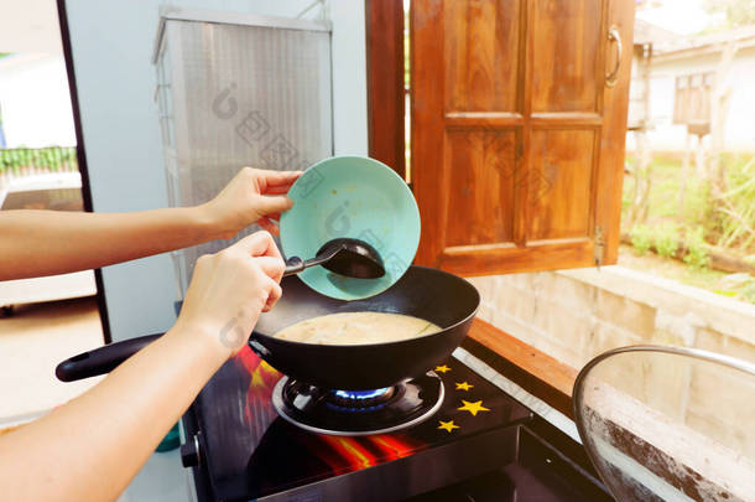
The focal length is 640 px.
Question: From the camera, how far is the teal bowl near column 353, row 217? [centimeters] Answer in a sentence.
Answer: The z-distance from the camera to the teal bowl near column 353, row 217 is 80.5 cm.

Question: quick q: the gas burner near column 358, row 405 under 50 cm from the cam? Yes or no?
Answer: No

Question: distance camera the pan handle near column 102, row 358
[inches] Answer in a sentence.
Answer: The pan handle near column 102, row 358 appears at a camera distance of 26.8 in.

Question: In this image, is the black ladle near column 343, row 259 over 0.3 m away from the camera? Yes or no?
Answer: Yes

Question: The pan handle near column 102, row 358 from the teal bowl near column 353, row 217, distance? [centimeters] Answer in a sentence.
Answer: As the crow flies, the pan handle near column 102, row 358 to the teal bowl near column 353, row 217 is 33.2 cm.

